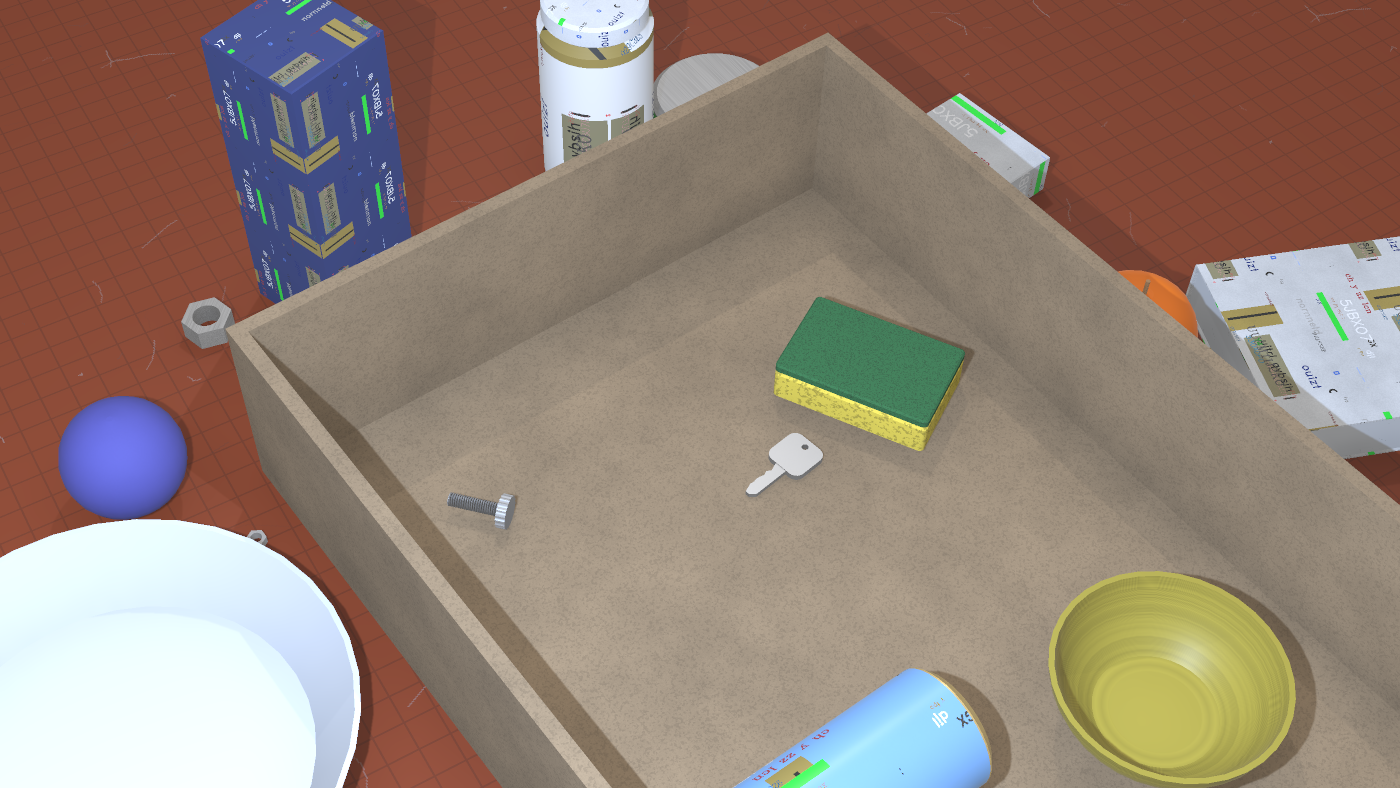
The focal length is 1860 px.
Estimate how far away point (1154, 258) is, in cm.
116.3
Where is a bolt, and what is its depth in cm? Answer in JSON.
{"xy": [487, 507], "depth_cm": 101.2}
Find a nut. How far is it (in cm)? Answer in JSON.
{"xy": [203, 315], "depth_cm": 110.7}
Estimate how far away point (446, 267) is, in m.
1.01
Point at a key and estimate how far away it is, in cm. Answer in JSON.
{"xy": [788, 462], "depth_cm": 104.6}
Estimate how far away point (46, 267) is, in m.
1.14
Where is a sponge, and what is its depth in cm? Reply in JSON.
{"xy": [868, 373], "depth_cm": 105.7}
